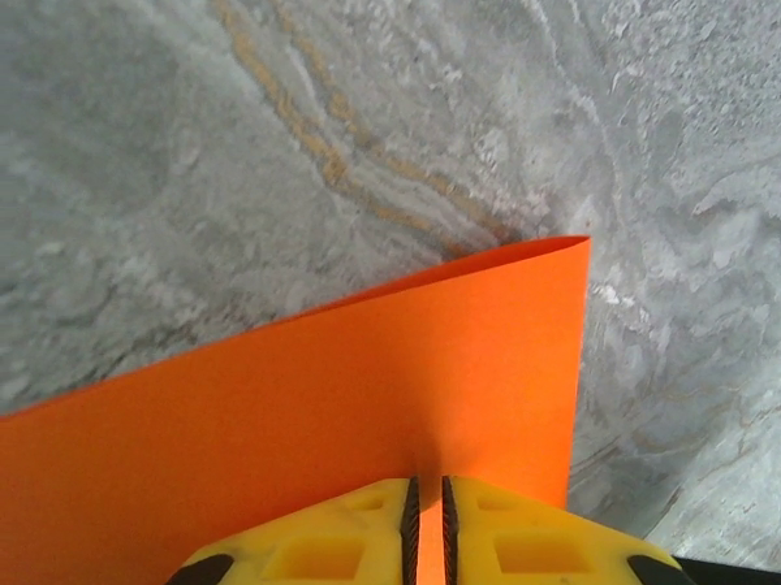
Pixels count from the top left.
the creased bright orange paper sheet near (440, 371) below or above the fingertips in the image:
above
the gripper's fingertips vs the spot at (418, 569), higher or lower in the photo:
higher
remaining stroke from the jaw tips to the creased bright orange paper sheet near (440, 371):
0.006 meters
